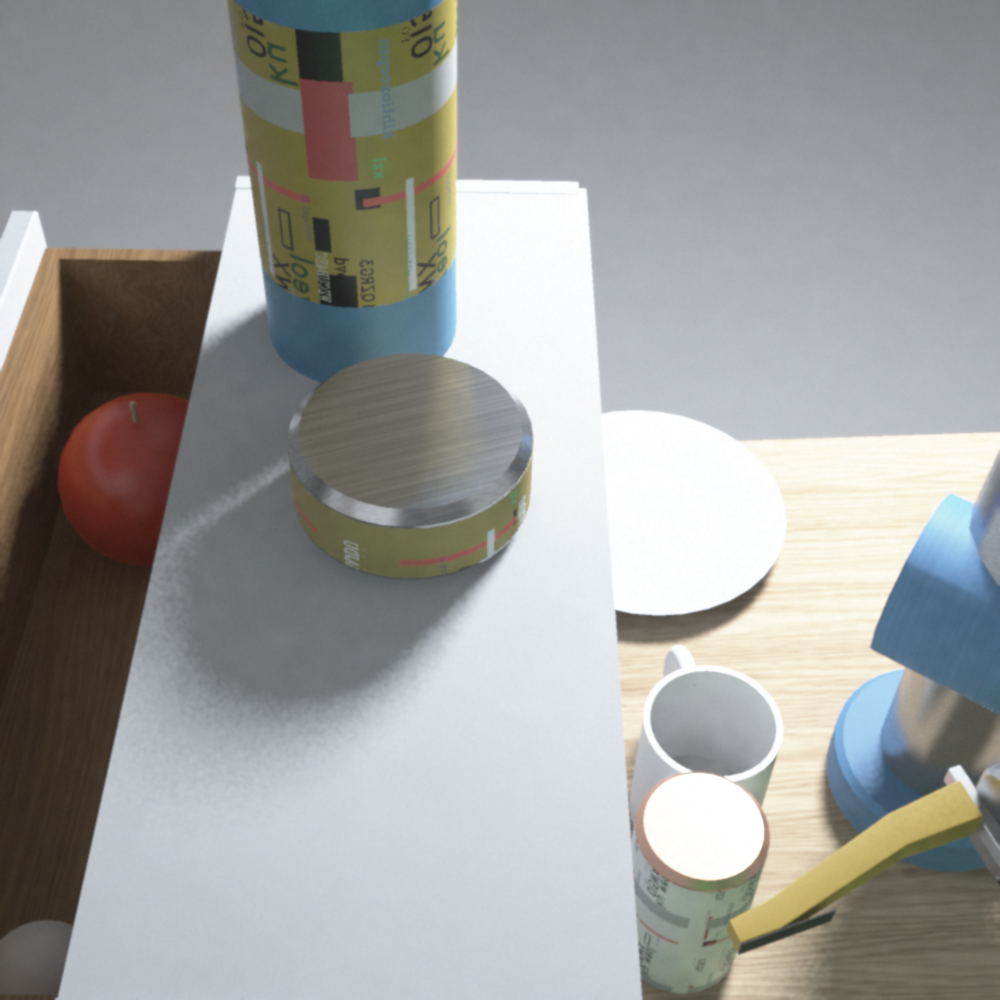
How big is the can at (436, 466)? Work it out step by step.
Actual size ≈ 8.1 cm
Endpoints: (290, 466), (531, 466)
Size in the image = 531 − 290 = 241 px
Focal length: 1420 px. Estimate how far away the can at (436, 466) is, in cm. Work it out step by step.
Depth = focal length × actual size ÷ size in the image = 1420 × 8.1 ÷ 241 = 47.7 cm
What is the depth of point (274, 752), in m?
0.438
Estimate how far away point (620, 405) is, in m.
1.991
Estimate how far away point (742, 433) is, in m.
1.957
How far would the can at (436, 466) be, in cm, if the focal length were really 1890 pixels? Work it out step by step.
Depth = focal length × actual size ÷ size in the image = 1890 × 8.1 ÷ 241 = 63.5 cm
